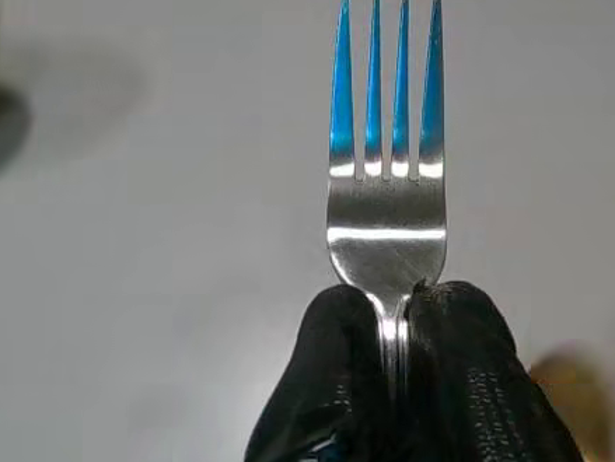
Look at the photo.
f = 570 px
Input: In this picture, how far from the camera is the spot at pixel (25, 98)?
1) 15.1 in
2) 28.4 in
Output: 1
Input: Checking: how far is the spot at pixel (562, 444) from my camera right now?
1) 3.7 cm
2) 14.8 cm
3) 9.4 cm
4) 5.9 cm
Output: 4
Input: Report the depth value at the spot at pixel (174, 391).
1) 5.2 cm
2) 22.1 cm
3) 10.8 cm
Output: 2
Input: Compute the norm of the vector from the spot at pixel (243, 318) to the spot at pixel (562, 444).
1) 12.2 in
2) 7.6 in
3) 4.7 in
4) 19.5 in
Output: 2
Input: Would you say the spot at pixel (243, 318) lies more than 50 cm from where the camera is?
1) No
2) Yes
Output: 1
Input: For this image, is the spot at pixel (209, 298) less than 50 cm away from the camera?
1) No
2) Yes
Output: 2
